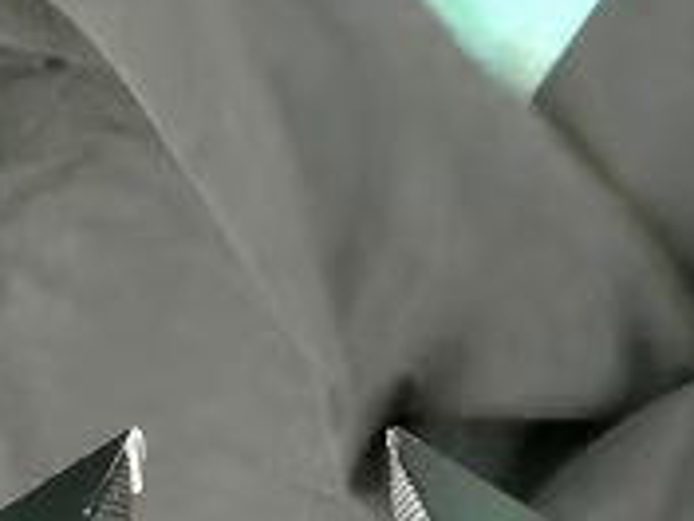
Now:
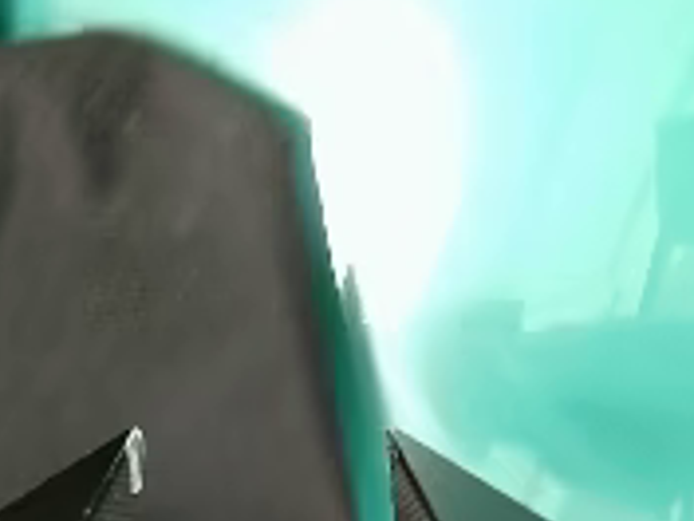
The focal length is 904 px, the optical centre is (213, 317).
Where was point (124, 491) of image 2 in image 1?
on the gripper
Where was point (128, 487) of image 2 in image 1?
on the gripper
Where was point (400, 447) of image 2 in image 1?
on the gripper
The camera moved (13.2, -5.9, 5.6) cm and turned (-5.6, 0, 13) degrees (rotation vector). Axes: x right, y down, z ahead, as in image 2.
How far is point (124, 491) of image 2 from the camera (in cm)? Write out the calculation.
Match in image 1: it moves with the camera, so can't triangulate
Depth ≈ 15.4 cm
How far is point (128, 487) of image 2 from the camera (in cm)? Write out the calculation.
Match in image 1: it moves with the camera, so can't triangulate
Depth ≈ 15.6 cm
